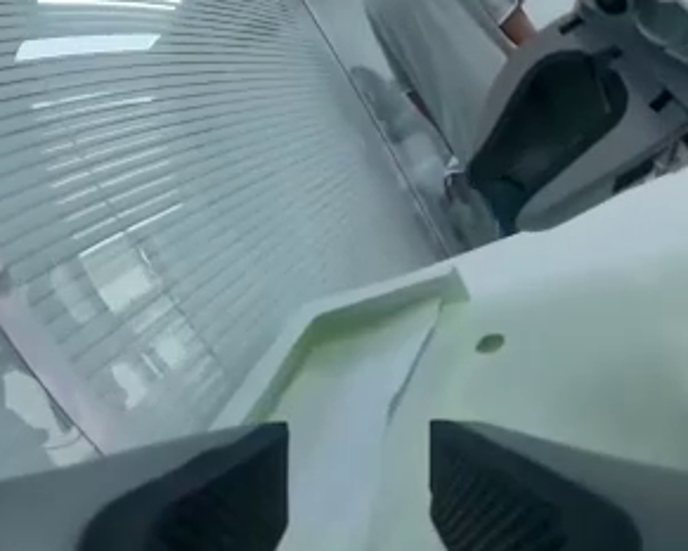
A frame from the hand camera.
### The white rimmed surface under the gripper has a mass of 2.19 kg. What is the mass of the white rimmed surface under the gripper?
The white rimmed surface has a mass of 2.19 kg.

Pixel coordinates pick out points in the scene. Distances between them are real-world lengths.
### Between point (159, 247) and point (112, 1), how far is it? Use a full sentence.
The actual distance between point (112, 1) and point (159, 247) is close to 422 mm.

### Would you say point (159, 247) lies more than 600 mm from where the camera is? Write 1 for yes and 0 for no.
0

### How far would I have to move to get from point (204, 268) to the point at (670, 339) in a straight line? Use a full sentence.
The distance separating point (204, 268) and the point at (670, 339) is roughly 521 mm.

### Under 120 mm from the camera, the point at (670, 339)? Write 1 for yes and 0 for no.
0

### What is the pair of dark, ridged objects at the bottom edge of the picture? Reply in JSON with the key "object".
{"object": "gripper fingers"}

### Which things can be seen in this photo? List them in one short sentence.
The photo shows two gripper fingers, a white surface with a raised rim, a flat white sheet, a striped reflective wall and part of a person in grey clothing.

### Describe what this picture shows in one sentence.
A gripper is held over a pale, rimmed surface with a flat white sheet on it, while a person in grey clothing is near a shiny striped wall in the background.

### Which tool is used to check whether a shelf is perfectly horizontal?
A spirit level

